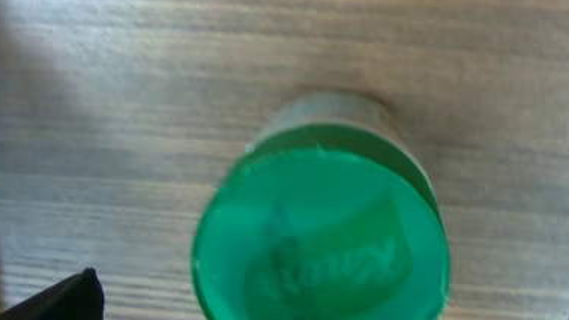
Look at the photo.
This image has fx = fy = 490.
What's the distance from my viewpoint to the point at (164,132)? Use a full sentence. In this image, the depth of the point at (164,132) is roughly 8.2 inches.
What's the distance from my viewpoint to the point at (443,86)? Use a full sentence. In this image, the depth of the point at (443,86) is roughly 7.3 inches.
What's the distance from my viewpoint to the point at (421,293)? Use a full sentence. In this image, the depth of the point at (421,293) is roughly 4.4 inches.
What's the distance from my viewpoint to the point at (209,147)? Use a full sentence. In this image, the depth of the point at (209,147) is roughly 8.2 inches.
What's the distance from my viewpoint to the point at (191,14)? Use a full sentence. In this image, the depth of the point at (191,14) is roughly 7.6 inches.
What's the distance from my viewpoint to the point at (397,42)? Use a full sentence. In this image, the depth of the point at (397,42) is roughly 7.2 inches.
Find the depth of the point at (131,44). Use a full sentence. Looking through the camera, the point at (131,44) is about 7.9 inches away.
